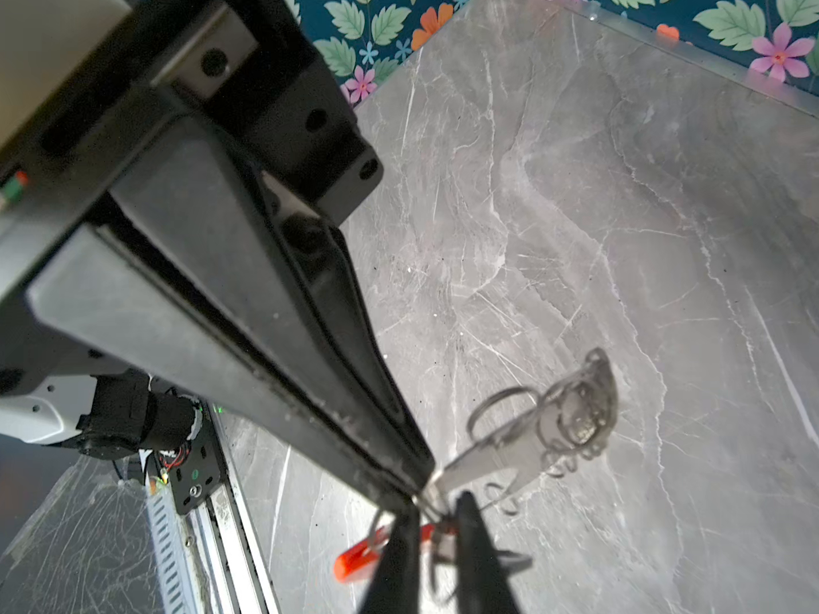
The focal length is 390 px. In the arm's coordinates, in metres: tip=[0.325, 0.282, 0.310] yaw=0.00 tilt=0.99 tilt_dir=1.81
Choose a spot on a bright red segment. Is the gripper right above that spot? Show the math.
Bright red segment: pixel (358, 557)
Going straight down, the gripper lands at: (544, 506)
Gap right in the image ≈ -0.051 m
Gap up in the image ≈ -0.015 m
Image right, in the arm's axes = (cos(yaw), sin(yaw)) = (cos(0.00), sin(0.00)) = (1.000, 0.000)
Image up, in the arm's axes = (-sin(yaw), cos(yaw)) = (0.000, 1.000)
Move = gap right * image right + gap up * image up = -0.051 * (1.000, 0.000) + (-0.015) * (0.000, 1.000) = (-0.051, -0.015) m
Target = tip + move = (0.325, 0.282) + (-0.051, -0.015) = (0.274, 0.267) m
Length of the move = sqrt((-0.051)^2 + (-0.015)^2) = 0.053 m
Lined up (within 0.02 m)? 0.053 >= 0.02, so no
